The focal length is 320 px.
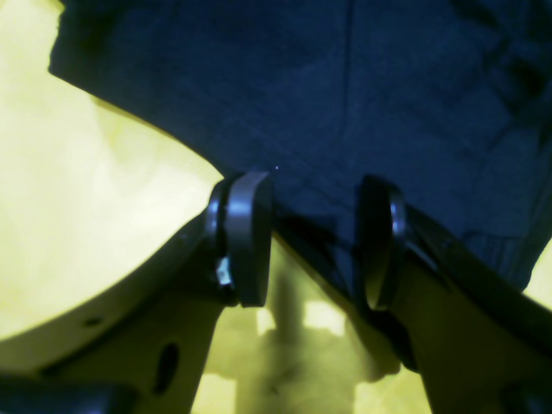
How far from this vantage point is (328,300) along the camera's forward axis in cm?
16.7

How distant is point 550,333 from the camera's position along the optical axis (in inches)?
1.85

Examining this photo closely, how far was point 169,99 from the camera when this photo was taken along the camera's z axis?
0.145 metres

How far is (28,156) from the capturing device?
154 millimetres

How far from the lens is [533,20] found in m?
0.134

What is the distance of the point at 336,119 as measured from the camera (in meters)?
0.136

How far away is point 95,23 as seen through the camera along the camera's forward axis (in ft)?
0.474

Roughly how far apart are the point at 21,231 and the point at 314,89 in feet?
0.488

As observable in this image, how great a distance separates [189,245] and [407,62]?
123mm

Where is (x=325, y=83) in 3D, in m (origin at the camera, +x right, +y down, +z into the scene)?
(0.022, -0.054, 0.136)

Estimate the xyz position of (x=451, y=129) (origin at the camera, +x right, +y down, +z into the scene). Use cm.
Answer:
(8.3, -3.7, 14.0)

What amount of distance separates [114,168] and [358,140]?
11.4 cm

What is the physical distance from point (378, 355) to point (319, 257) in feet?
0.257

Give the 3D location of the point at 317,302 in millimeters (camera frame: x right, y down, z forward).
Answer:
(23, 51, 167)

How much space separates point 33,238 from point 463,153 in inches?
8.08

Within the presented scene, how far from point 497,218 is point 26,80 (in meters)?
0.224

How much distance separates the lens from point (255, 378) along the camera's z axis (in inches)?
6.71

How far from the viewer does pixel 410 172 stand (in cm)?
13.9
